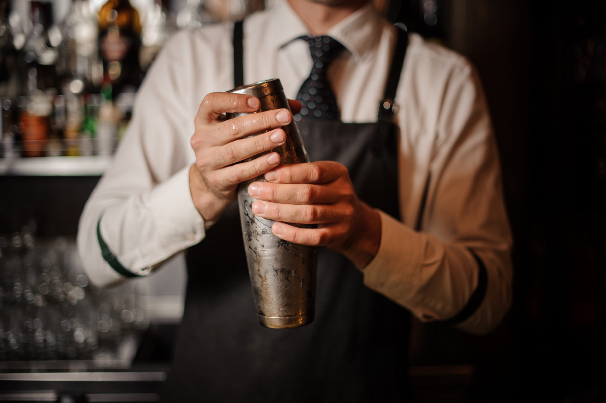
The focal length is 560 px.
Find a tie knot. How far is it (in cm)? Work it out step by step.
Pixel: (323, 48)
Edges: (301, 38), (338, 53)
Span in the image = sqrt((338 - 301)**2 + (53 - 38)**2) = 40 px
Real span ~ 6.1 cm
Distance from the camera = focal length * real span / span in the image = 560 * 6.1 / 40 = 85.4 cm
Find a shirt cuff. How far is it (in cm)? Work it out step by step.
Pixel: (394, 258)
Edges: (386, 294), (403, 223)
Span in the image = sqrt((403 - 386)**2 + (294 - 223)**2) = 73 px
Real span ~ 9.5 cm
Distance from the camera = focal length * real span / span in the image = 560 * 9.5 / 73 = 72.9 cm
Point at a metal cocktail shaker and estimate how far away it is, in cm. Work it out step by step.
Pixel: (269, 251)
Edges: (265, 82), (283, 327)
Span in the image = sqrt((283 - 265)**2 + (327 - 82)**2) = 246 px
Real span ~ 25.5 cm
Distance from the camera = focal length * real span / span in the image = 560 * 25.5 / 246 = 58.0 cm
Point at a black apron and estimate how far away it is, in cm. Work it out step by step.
Pixel: (343, 302)
Edges: (252, 399), (407, 38)
Span in the image = sqrt((407 - 252)**2 + (399 - 38)**2) = 393 px
Real span ~ 60.5 cm
Distance from the camera = focal length * real span / span in the image = 560 * 60.5 / 393 = 86.2 cm
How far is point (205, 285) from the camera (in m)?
0.866
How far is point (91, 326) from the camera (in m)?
1.162
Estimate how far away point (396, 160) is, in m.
0.867
